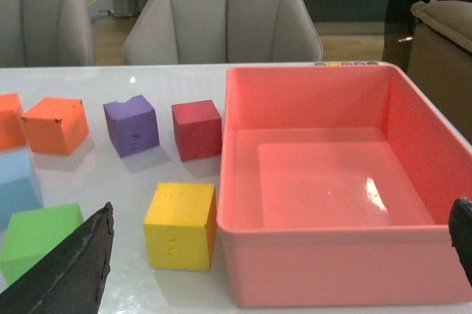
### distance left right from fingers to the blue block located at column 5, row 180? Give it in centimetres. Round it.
Laterally, the blue block located at column 5, row 180 lies away from the gripper tips by 25 cm to the left.

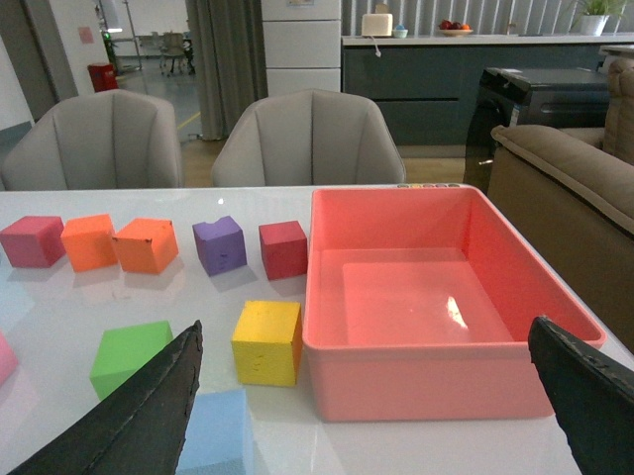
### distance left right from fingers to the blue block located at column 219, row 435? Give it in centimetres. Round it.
Laterally, the blue block located at column 219, row 435 lies away from the gripper tips by 8 cm to the left.

